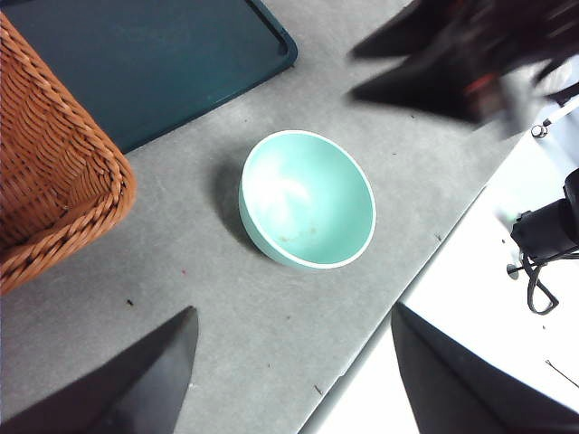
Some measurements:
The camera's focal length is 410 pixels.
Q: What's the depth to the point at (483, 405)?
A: 72 mm
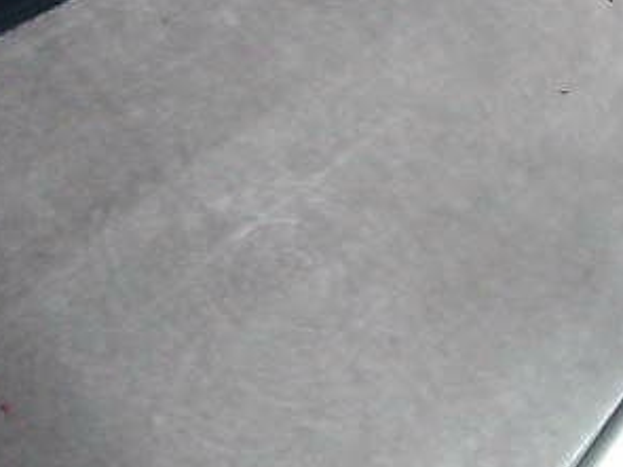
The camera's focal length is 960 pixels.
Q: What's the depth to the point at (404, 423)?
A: 333 mm
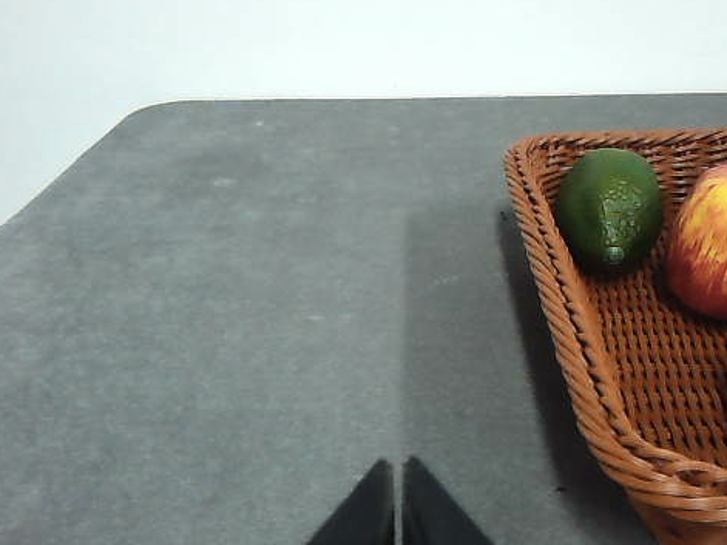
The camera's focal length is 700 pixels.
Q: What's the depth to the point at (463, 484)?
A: 268 mm
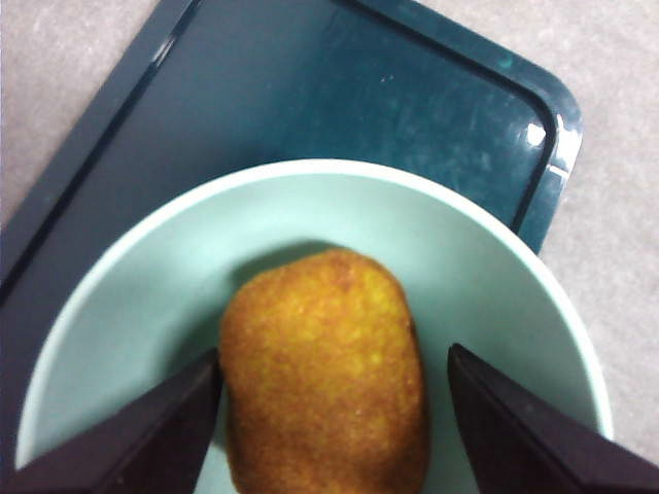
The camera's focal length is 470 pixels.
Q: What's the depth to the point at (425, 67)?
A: 185 mm
